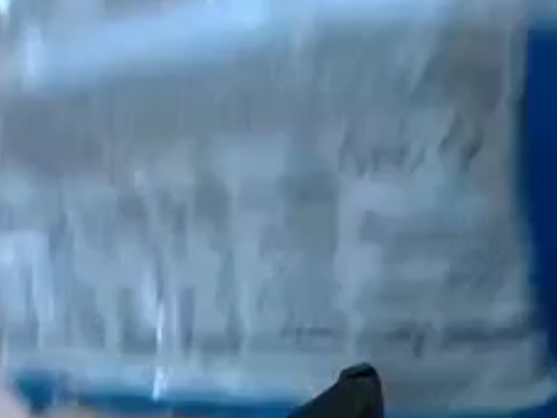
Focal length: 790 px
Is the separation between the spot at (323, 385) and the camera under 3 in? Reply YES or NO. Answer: NO
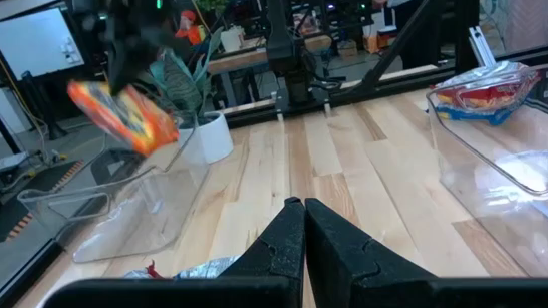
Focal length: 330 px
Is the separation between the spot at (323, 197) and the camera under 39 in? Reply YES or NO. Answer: YES
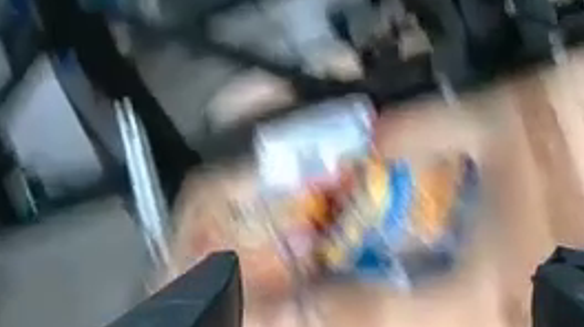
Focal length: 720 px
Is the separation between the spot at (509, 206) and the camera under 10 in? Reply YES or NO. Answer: NO
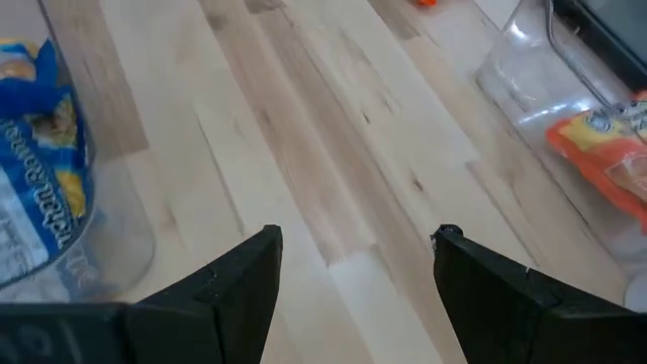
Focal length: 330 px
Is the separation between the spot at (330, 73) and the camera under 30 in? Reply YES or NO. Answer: YES
